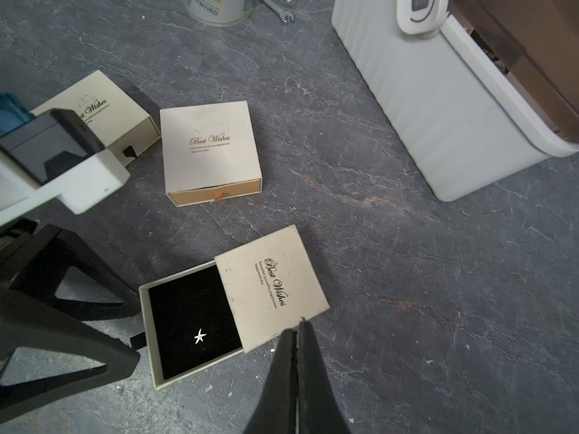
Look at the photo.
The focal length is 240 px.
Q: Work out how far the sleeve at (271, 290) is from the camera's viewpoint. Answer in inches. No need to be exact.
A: 8
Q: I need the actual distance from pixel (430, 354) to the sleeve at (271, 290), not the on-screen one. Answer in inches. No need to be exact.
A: 7
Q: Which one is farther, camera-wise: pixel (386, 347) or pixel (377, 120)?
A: pixel (377, 120)
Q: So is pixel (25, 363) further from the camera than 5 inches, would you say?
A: Yes.
